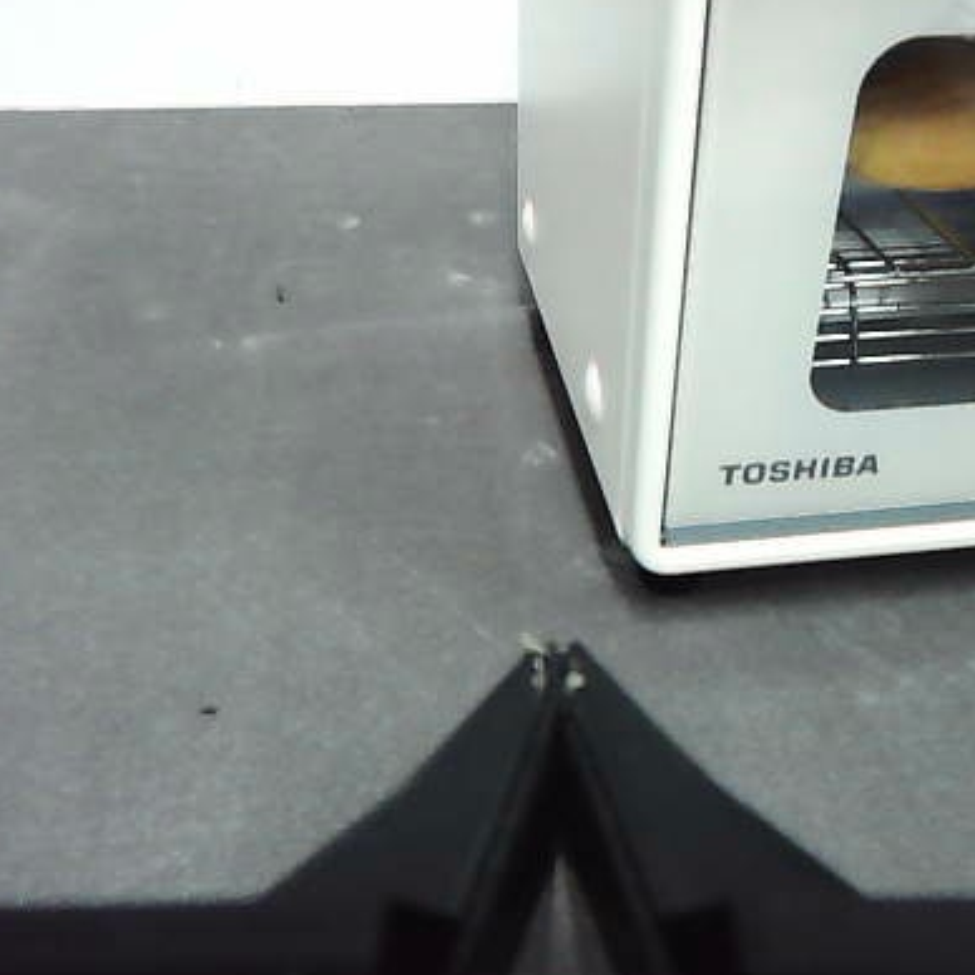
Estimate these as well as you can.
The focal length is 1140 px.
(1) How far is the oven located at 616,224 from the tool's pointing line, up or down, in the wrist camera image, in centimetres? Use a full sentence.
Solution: To line the gripper up with the oven located at 616,224 in its own frame, it must move 2.7 centimeters up.
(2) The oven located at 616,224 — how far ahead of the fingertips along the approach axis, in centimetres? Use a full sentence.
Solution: Projected onto the approach axis, the distance from the fingertips to the oven located at 616,224 comes to 16.7 centimeters.
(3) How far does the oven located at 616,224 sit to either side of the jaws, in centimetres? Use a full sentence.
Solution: Seen from the wrist camera, the oven located at 616,224 is offset from the fingertips by 1.3 centimeters to the right.
